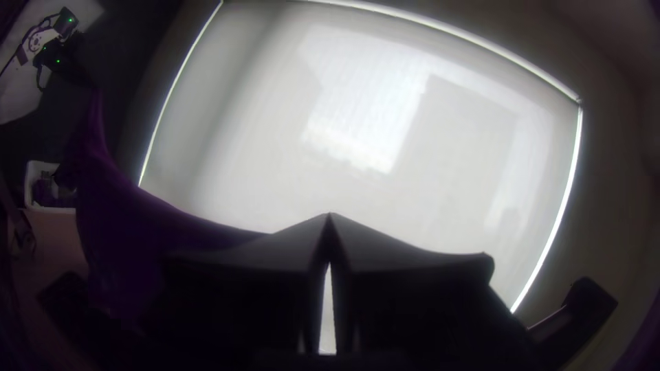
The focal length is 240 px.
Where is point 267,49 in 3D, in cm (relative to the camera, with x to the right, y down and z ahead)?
(-27.0, -46.4, 91.7)

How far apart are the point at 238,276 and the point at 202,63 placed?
1.31 meters

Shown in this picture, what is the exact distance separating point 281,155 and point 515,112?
83.6 cm

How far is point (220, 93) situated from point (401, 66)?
0.77m

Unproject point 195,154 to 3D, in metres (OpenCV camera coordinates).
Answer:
(-0.615, -0.012, 0.953)

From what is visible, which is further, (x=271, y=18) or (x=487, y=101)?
(x=271, y=18)

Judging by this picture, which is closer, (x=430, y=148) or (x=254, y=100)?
(x=430, y=148)

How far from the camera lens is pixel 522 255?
1.756 feet

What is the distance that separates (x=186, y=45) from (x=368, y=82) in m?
1.18

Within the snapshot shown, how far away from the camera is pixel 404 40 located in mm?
750

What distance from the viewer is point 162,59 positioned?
122.5cm

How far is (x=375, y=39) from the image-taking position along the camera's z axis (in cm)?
78.2

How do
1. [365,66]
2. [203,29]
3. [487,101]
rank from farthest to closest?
[203,29] → [365,66] → [487,101]

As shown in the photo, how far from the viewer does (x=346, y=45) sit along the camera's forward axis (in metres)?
0.81

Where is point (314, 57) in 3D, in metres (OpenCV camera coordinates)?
(-0.061, -0.382, 0.843)

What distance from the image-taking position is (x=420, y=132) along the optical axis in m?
0.70

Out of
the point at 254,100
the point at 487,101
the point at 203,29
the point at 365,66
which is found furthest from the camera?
the point at 203,29

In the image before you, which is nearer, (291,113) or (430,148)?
(430,148)

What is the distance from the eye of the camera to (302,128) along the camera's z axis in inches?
31.99

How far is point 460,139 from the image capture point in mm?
658

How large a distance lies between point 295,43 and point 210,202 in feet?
2.46

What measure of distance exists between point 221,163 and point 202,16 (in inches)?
40.88

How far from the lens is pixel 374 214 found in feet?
2.32
